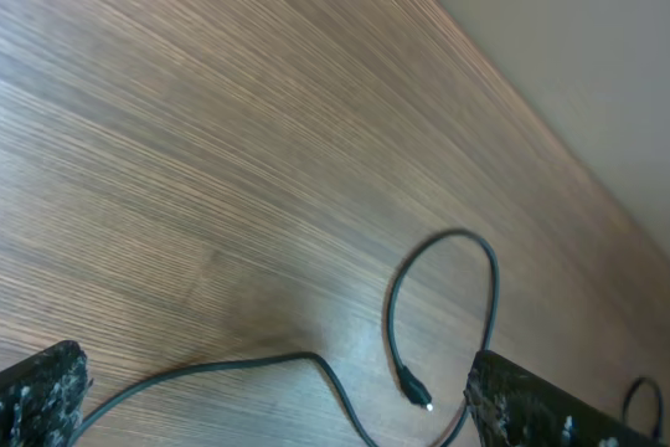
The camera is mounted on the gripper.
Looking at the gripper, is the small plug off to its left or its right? Right
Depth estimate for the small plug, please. Approx. 38cm
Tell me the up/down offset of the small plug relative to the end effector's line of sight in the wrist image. Down 23cm
